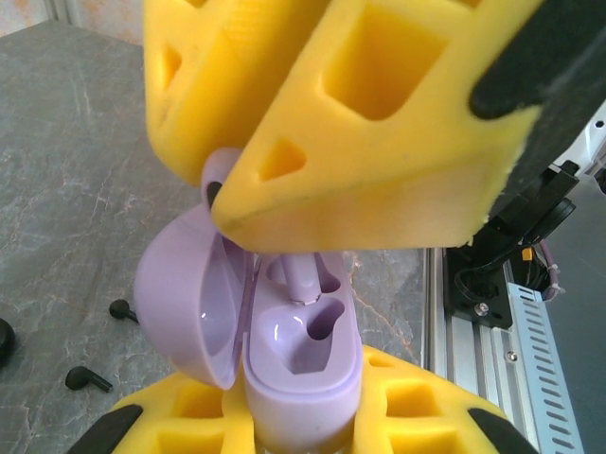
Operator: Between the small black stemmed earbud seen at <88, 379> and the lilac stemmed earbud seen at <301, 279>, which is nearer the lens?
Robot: The lilac stemmed earbud.
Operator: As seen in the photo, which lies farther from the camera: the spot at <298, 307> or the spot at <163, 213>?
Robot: The spot at <163, 213>.
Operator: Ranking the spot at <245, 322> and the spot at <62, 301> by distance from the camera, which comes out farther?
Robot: The spot at <62, 301>.
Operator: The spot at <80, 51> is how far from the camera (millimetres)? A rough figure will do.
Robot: 604 mm.
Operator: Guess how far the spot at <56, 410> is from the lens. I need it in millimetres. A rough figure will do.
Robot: 259 mm.
